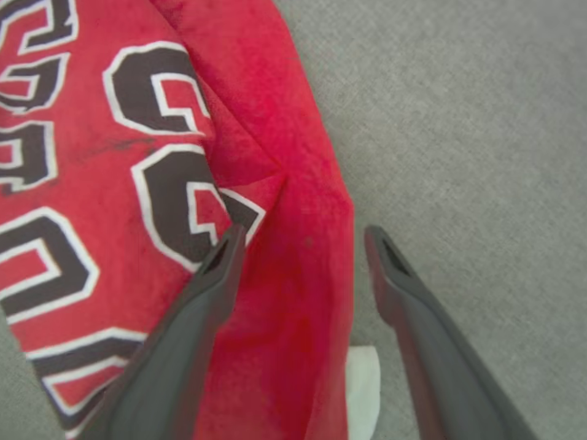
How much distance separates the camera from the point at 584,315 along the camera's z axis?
165 millimetres

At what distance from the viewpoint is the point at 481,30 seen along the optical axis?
152 millimetres

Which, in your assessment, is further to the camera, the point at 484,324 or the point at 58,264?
the point at 484,324

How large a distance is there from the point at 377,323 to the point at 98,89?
156mm

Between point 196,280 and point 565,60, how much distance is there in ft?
0.737

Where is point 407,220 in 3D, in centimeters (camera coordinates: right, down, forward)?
(5.8, 0.0, 15.1)

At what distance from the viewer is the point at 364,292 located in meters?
0.150

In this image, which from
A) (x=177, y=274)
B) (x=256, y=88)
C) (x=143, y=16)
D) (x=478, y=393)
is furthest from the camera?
(x=256, y=88)

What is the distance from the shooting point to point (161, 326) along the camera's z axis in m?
0.070

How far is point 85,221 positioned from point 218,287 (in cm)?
3.7

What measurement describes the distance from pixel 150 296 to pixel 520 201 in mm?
181

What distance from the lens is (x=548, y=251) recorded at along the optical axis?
0.160 meters

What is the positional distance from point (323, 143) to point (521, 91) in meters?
0.118

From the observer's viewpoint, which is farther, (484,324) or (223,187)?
(484,324)

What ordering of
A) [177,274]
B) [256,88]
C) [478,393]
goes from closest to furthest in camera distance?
[478,393] < [177,274] < [256,88]

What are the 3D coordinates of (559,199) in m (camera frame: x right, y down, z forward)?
(0.149, -0.011, 0.159)

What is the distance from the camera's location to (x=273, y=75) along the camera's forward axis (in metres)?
0.137

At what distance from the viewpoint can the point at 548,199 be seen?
0.158m

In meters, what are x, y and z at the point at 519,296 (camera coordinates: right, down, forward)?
(0.124, 0.042, 0.159)

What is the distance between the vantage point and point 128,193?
0.082 meters

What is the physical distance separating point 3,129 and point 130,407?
0.090 meters

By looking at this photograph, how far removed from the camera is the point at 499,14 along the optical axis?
0.504ft

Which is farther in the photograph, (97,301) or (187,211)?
(187,211)
